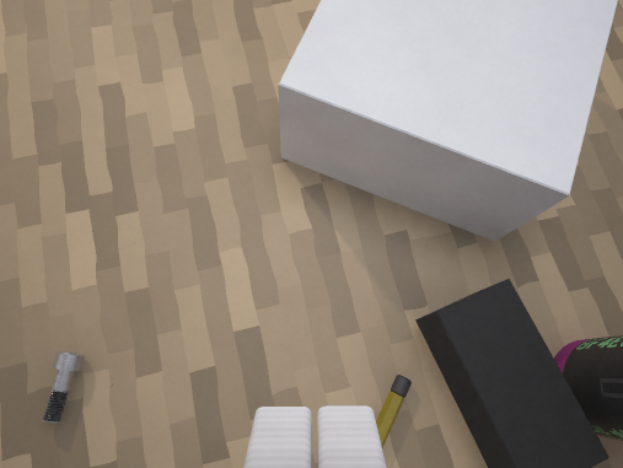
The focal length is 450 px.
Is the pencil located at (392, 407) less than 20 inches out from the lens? Yes
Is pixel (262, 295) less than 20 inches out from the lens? Yes
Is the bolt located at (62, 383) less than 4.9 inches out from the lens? No
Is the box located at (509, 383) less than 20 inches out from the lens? Yes
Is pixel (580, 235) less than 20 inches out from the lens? Yes
